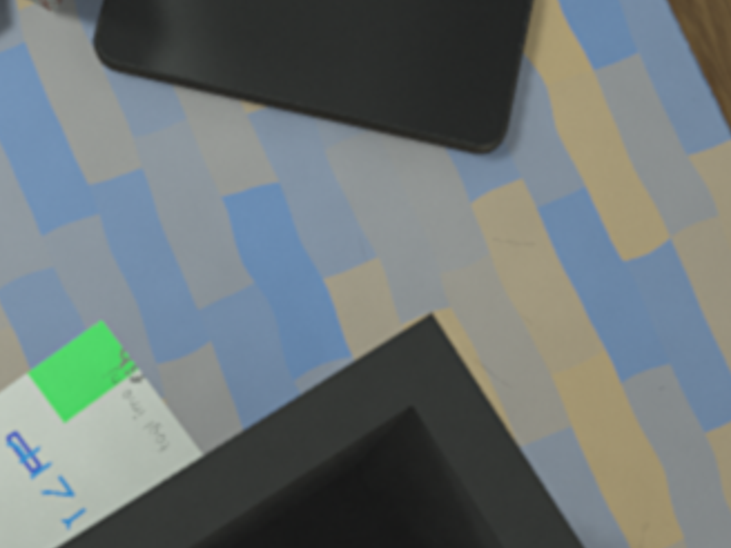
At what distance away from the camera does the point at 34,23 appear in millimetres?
484

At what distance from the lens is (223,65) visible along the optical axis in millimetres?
476

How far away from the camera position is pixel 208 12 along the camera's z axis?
1.576 feet

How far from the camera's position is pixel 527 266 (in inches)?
18.75

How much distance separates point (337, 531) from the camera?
17.73 inches

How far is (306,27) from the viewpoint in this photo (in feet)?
1.579
